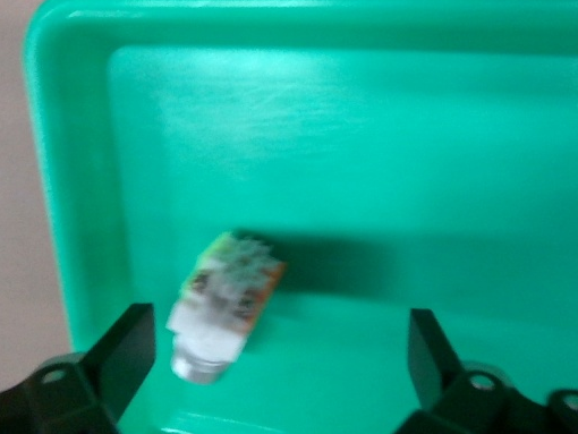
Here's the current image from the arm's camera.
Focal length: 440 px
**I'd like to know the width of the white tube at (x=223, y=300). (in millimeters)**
roughly 31 millimeters

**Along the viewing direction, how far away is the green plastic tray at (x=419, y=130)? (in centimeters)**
roughly 16.6 centimeters

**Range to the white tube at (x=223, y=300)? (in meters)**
roughly 0.166 meters

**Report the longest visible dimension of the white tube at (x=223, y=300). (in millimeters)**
roughly 67 millimeters

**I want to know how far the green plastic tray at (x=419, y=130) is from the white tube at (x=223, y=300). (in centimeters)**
roughly 9.8 centimeters

